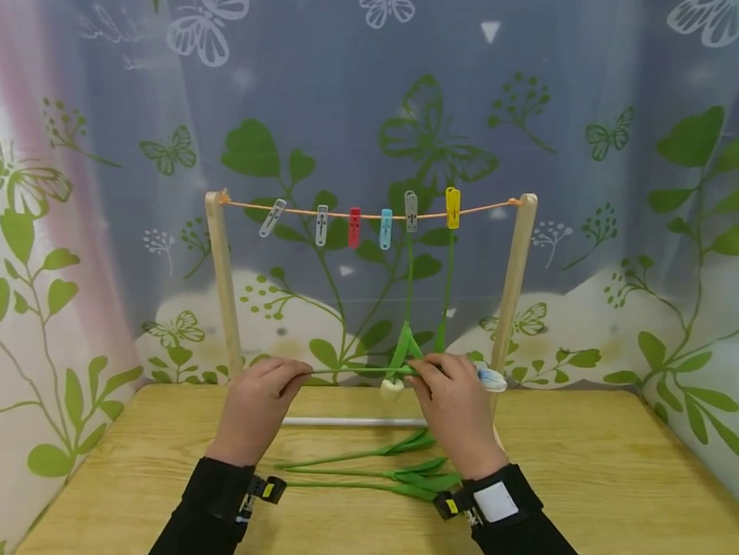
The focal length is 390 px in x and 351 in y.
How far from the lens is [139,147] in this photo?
54.5 cm

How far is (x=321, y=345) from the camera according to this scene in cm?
72.0

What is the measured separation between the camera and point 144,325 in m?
0.70

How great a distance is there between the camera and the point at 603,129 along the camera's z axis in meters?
0.52

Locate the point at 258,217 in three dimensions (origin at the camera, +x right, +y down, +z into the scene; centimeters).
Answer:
(-16.8, -10.1, 58.0)

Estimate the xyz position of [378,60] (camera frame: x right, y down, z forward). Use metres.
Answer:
(0.011, -0.296, 0.477)

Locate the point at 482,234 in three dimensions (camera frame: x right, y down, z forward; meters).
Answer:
(0.177, -0.075, 0.617)

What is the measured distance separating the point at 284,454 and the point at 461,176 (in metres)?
0.56

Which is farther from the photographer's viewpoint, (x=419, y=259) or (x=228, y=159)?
(x=419, y=259)

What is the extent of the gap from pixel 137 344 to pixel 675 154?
36.64 inches

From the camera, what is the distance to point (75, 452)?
1.853 feet

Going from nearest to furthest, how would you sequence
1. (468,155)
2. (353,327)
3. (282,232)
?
1. (468,155)
2. (282,232)
3. (353,327)

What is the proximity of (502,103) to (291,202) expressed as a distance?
31.6 centimetres

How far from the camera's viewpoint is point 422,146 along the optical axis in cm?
52.7

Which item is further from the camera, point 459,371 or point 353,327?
point 353,327

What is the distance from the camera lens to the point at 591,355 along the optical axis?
2.393ft

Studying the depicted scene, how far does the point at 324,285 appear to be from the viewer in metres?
0.65

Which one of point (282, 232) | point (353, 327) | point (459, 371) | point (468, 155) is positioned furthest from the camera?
point (353, 327)

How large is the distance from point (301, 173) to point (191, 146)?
158 millimetres

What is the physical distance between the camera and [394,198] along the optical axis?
0.56m

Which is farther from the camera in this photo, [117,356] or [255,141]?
[117,356]

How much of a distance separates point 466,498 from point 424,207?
0.41 meters

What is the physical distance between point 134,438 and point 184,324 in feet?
0.75
